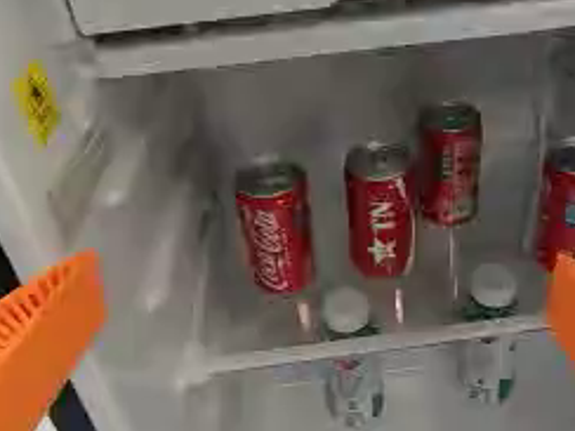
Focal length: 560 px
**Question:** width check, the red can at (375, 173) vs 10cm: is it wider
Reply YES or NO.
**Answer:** NO

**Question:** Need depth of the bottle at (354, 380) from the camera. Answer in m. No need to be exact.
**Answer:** 0.52m

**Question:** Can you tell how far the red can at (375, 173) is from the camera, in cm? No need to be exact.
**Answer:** 43cm

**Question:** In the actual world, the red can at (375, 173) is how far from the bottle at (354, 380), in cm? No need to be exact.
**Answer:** 21cm

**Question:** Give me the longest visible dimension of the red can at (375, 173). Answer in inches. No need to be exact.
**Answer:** 4in

